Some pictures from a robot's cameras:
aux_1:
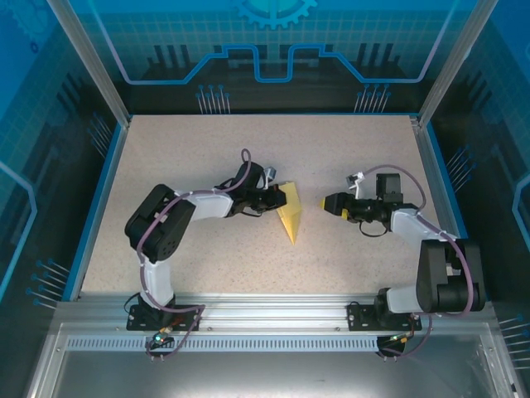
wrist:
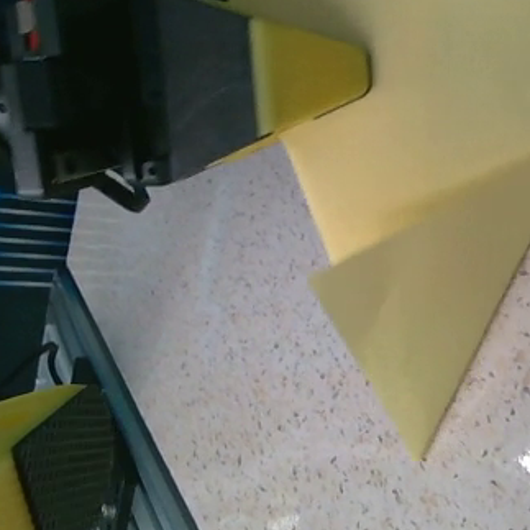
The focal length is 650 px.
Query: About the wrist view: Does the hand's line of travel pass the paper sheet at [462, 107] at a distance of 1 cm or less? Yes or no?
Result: no
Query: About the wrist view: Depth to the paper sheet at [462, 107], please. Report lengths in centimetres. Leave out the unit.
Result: 19.9
